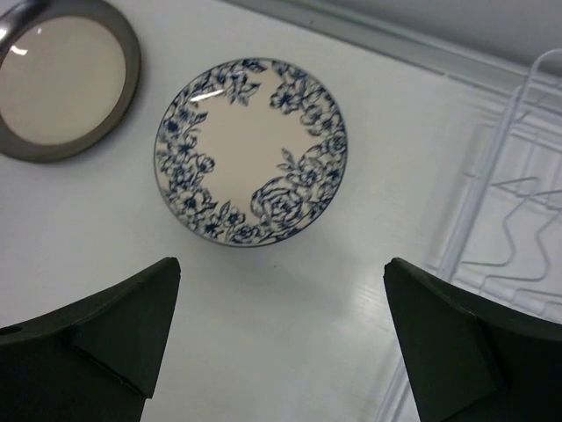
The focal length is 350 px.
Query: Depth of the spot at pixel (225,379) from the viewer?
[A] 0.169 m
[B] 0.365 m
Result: [B] 0.365 m
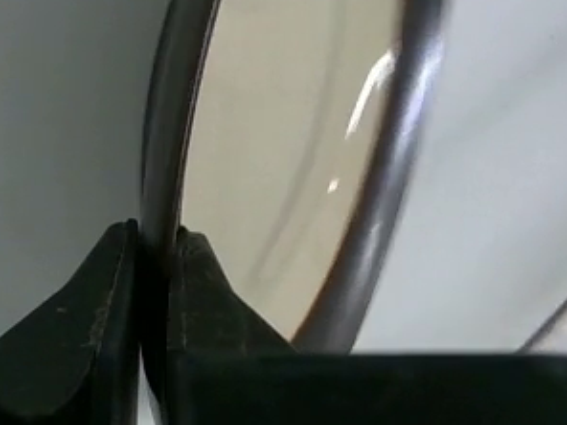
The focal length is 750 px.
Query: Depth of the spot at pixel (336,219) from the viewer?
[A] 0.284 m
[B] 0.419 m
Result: [A] 0.284 m
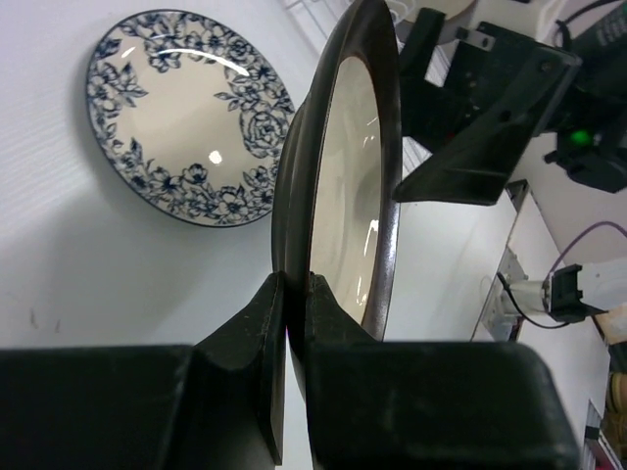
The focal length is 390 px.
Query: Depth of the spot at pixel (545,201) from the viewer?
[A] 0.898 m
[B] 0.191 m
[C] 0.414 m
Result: [A] 0.898 m
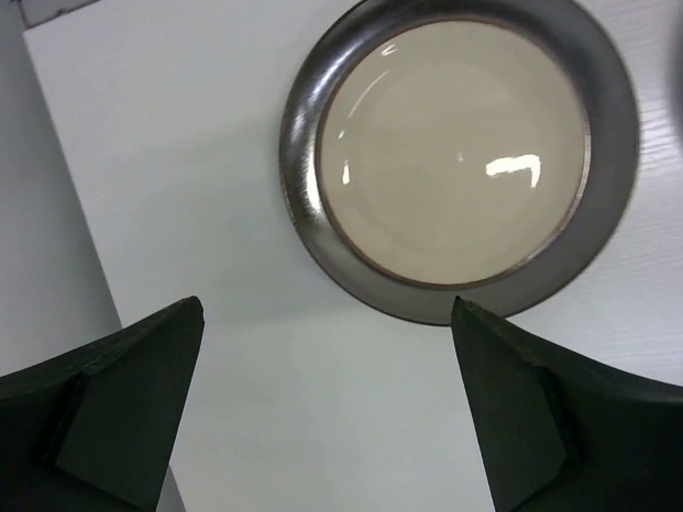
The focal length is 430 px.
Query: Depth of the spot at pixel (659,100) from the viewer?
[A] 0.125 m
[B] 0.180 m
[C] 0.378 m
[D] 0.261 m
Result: [D] 0.261 m
